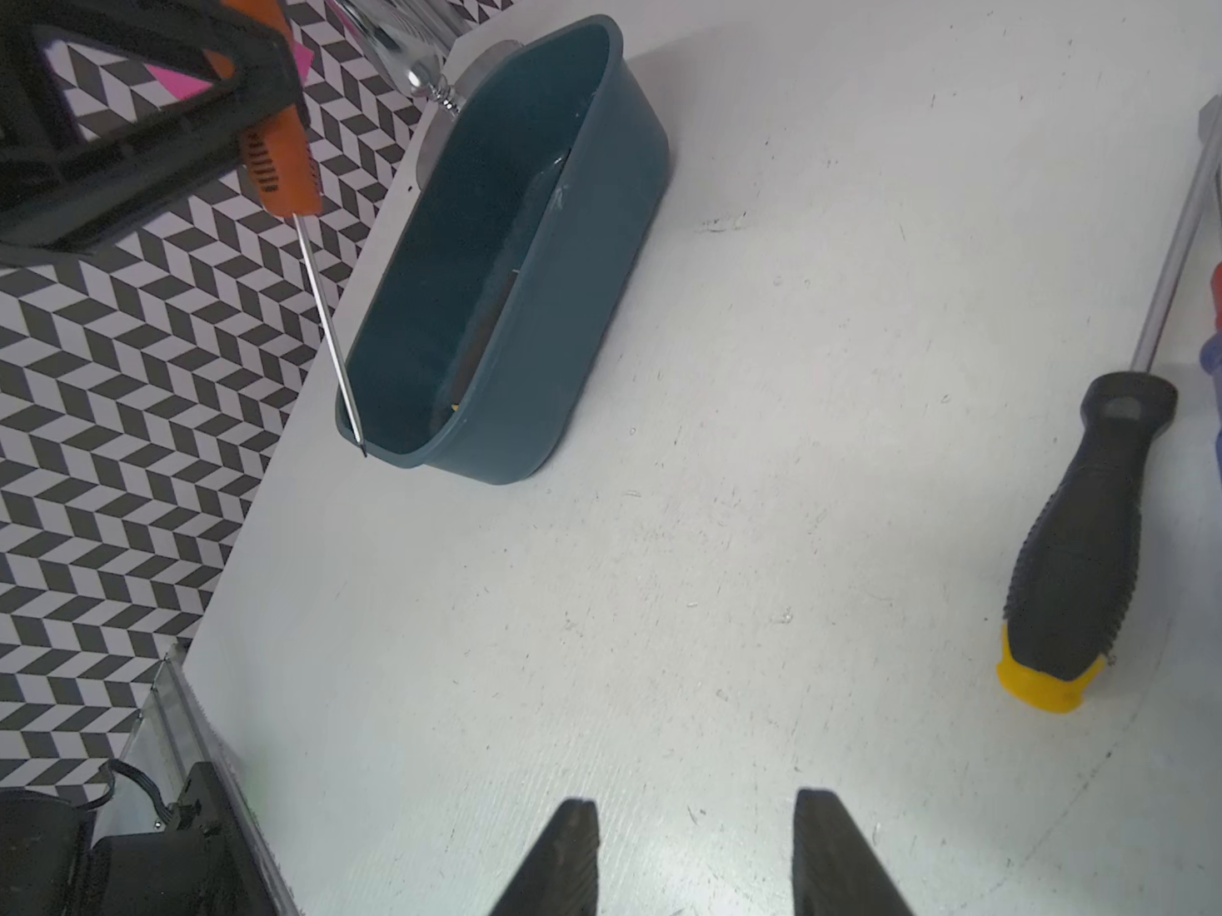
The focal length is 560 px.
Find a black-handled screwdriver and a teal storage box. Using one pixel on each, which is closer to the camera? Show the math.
Black-handled screwdriver: at (1076, 570), depth ≈ 13.7 cm
Teal storage box: at (593, 164), depth ≈ 27.1 cm
Depths: 13.7 < 27.1
Closer to the camera: black-handled screwdriver
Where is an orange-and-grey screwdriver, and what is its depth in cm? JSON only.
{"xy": [276, 153], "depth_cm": 16.2}
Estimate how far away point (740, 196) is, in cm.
28.2
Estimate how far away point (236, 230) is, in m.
0.519
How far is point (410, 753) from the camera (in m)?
0.300
